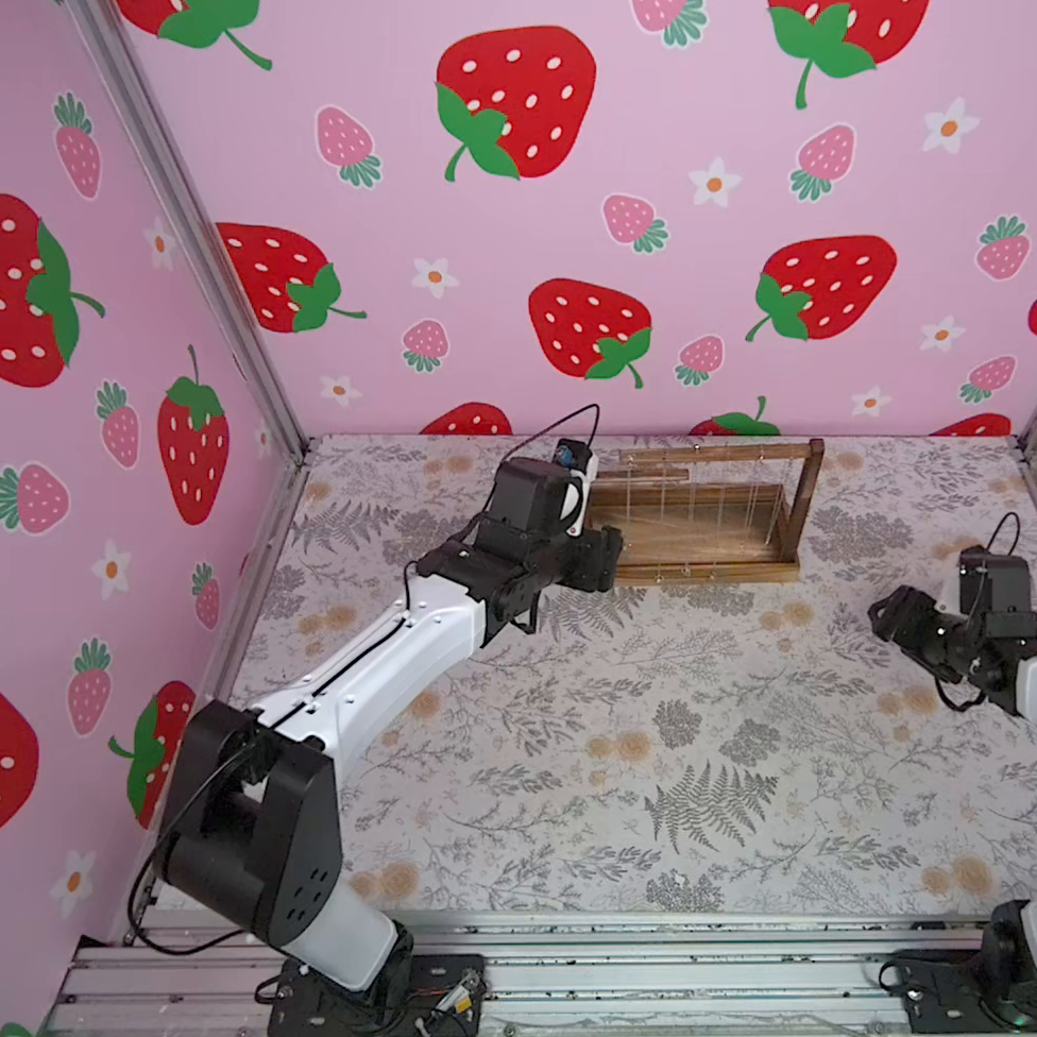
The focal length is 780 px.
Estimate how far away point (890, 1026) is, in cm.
74.1
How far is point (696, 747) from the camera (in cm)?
92.3
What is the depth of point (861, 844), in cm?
85.0
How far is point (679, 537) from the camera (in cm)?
112.0
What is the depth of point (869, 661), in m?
0.99
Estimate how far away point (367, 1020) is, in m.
0.68
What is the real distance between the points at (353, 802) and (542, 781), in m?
0.21
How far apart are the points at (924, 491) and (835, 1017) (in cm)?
72.4
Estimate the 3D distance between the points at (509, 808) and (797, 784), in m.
0.33
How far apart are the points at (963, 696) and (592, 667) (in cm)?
46.2
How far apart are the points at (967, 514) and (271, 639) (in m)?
1.00
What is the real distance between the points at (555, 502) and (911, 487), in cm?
70.7
